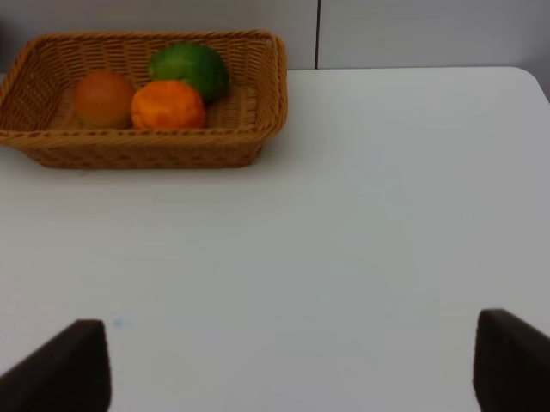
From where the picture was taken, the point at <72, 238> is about 49.4 centimeters away.
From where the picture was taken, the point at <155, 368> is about 40.6 centimeters away.
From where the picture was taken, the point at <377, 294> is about 45.3 centimeters away.
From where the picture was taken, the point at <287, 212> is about 51.9 centimeters away.
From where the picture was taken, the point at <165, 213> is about 51.6 centimeters away.
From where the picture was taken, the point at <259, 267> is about 47.3 centimeters away.
